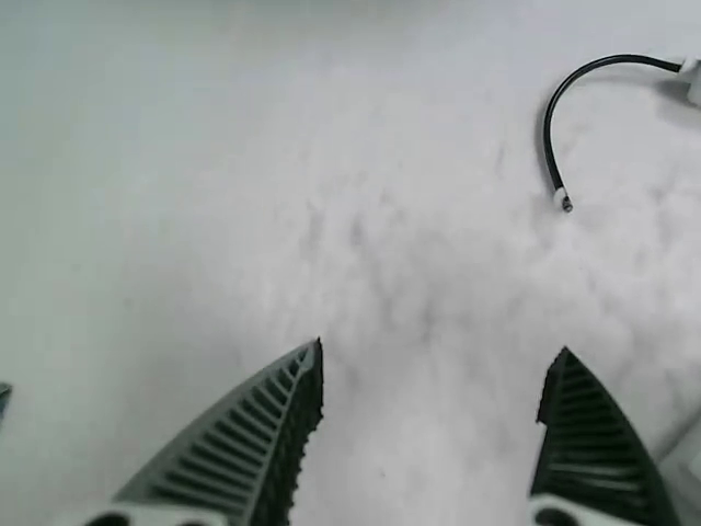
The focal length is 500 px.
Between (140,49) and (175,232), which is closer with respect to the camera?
(175,232)

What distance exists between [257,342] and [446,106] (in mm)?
129

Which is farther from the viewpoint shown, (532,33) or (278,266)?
(532,33)

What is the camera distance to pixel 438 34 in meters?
0.236

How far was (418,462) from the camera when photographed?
163 millimetres

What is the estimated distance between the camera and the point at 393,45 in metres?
0.237

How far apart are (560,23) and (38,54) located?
266mm

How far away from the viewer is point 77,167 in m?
0.234

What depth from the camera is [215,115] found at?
0.235 m

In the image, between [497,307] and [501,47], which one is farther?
[501,47]

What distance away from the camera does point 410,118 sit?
219 mm

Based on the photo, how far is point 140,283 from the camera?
20.4 cm

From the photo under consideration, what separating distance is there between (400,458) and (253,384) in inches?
3.14

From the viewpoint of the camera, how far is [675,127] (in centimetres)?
19.6

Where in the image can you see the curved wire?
[549,121]

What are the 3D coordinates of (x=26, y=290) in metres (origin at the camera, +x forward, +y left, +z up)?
(0.211, 0.132, -0.014)

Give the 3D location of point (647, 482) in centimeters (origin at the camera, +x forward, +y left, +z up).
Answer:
(7.7, -4.8, -3.5)

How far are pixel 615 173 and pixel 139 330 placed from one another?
0.637ft
